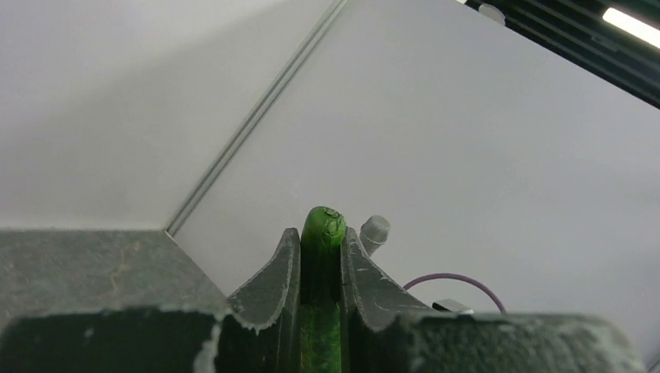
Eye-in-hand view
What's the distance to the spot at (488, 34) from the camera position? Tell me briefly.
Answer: The spot at (488, 34) has a depth from the camera of 33.5 inches.
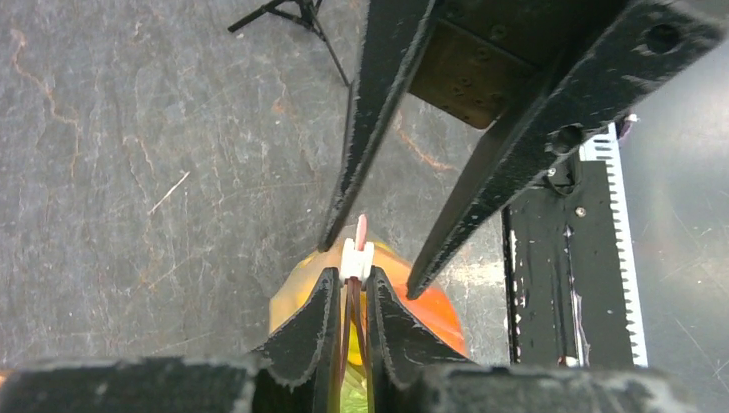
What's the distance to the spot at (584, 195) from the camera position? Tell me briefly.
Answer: The spot at (584, 195) has a depth from the camera of 19.0 inches.
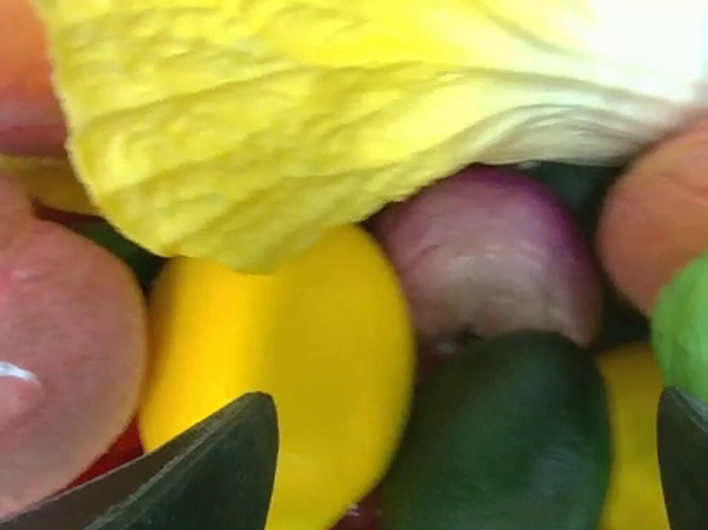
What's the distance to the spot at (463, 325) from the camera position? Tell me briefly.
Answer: The spot at (463, 325) has a depth from the camera of 7.7 inches.
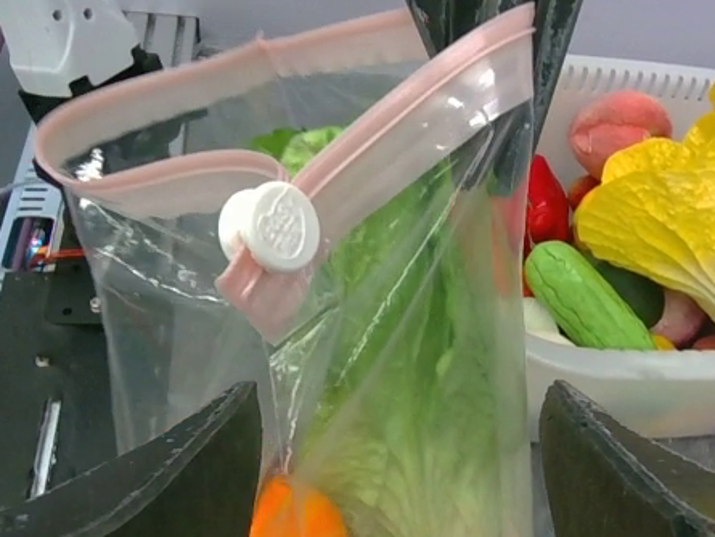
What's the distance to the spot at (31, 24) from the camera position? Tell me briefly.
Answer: The spot at (31, 24) has a depth from the camera of 16.3 inches.
